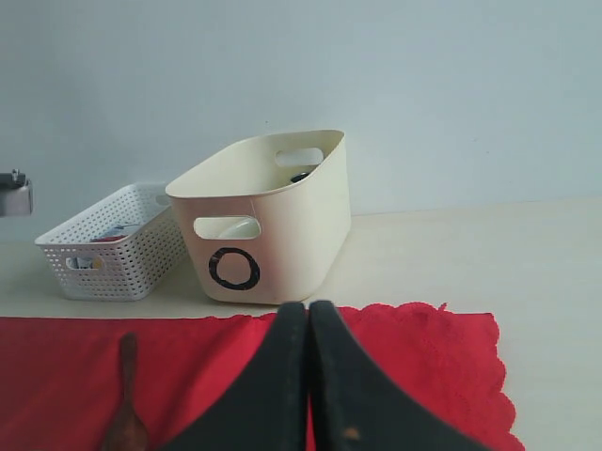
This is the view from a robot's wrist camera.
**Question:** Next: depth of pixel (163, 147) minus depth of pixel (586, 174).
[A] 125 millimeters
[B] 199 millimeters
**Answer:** A

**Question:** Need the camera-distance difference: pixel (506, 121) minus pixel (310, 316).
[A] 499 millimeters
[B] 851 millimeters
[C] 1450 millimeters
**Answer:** A

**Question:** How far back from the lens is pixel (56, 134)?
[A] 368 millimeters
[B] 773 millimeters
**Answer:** B

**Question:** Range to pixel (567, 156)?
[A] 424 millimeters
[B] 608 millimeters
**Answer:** B

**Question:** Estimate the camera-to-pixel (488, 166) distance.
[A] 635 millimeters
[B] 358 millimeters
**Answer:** A

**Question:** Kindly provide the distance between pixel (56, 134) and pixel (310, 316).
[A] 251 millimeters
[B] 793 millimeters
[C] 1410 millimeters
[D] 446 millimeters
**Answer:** B

